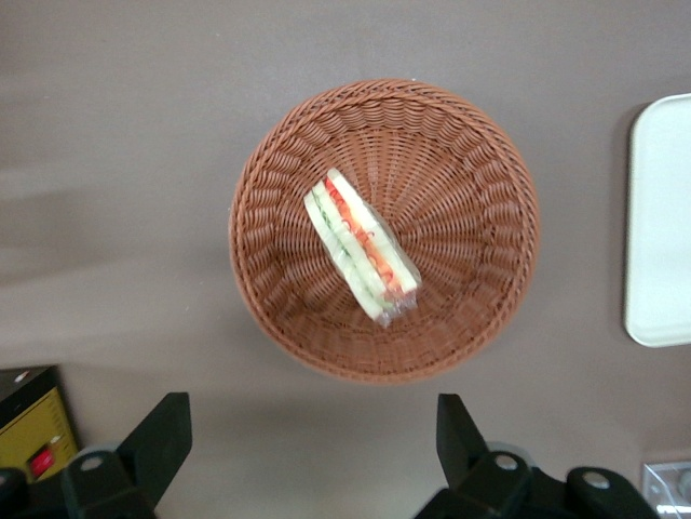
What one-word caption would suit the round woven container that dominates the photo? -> Basket
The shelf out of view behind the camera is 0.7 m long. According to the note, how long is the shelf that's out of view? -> 0.7 m long
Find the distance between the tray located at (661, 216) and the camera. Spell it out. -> four hundred thirty-nine millimetres
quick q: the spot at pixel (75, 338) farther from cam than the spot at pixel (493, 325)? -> yes
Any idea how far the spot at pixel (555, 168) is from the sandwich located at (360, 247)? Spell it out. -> two hundred thirty-two millimetres
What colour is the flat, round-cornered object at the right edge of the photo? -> The flat object at the right edge is white.
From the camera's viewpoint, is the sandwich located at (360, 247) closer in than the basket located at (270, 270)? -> yes
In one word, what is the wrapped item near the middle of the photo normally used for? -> Eating
